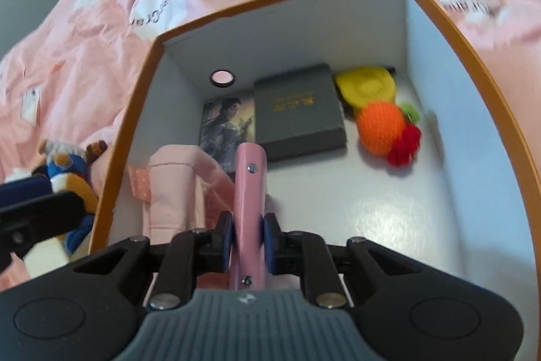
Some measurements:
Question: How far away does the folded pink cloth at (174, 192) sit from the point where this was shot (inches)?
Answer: Roughly 6.4 inches

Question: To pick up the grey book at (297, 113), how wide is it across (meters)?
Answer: Roughly 0.072 meters

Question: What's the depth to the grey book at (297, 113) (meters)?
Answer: Roughly 0.227 meters

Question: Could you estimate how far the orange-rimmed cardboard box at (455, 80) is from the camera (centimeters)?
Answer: Roughly 13.3 centimeters

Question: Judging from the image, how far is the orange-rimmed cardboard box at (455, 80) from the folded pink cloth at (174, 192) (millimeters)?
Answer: Roughly 184 millimeters

